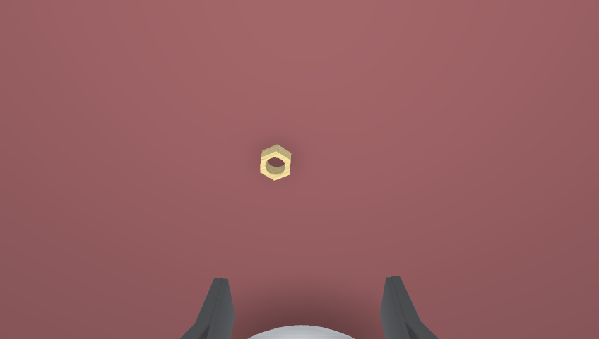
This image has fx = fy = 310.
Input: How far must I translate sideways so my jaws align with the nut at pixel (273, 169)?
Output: left 1.8 cm
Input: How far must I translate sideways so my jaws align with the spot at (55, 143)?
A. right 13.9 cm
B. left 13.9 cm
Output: B.
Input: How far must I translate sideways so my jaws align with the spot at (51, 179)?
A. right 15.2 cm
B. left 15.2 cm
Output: B.
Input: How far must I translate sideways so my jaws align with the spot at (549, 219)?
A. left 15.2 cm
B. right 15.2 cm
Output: B.
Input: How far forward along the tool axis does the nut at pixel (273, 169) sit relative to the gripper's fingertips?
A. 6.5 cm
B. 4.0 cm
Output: A.
